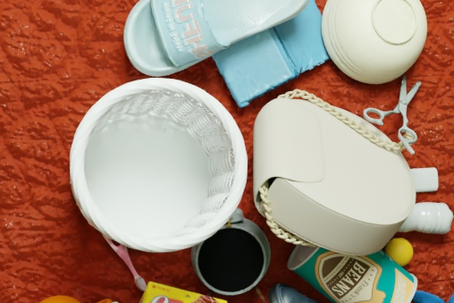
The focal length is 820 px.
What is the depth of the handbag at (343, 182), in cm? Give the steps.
Endpoints: (307, 91), (307, 245)
Physical size ~ 19.3 cm
Apparent size = 245 - 91 = 154 px
Depth = focal length * physical size / apparent size = 820 * 19.3 / 154 = 102.8 cm
